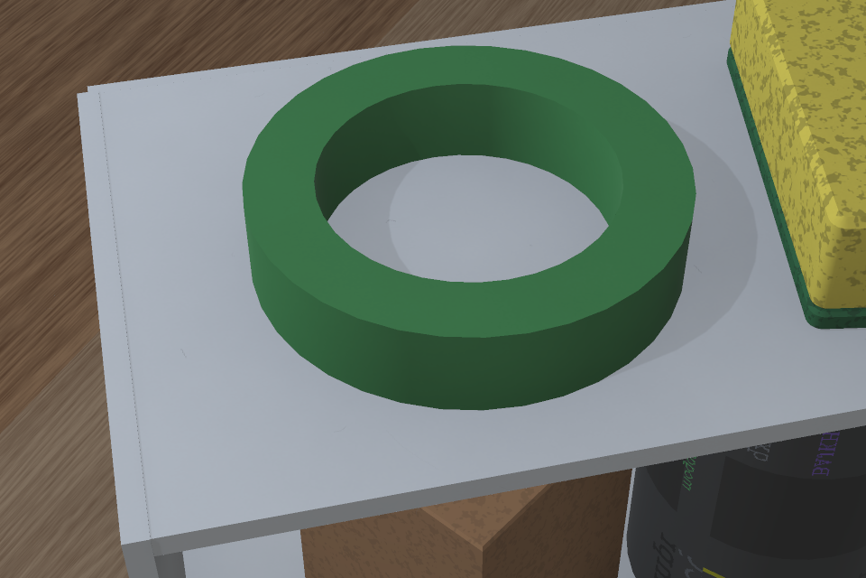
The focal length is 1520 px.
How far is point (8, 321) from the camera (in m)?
1.48
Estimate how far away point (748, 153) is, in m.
0.42
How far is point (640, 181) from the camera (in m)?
0.37
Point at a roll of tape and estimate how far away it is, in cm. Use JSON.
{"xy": [468, 322], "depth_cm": 33.7}
